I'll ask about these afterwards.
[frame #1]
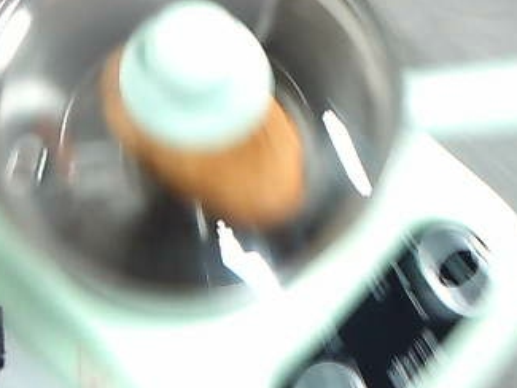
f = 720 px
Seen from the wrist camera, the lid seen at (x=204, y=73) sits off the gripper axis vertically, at 1.5 cm up.
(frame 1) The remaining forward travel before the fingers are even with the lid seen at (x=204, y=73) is 11.0 cm.
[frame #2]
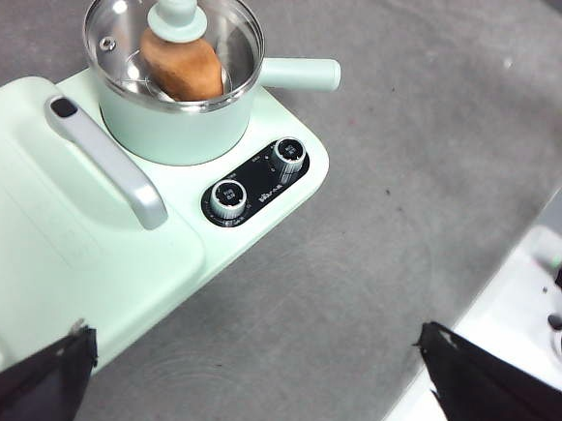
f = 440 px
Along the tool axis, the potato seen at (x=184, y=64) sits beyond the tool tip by 30.8 cm.
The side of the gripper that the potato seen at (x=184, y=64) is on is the left.
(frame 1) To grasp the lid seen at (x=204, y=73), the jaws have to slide left.
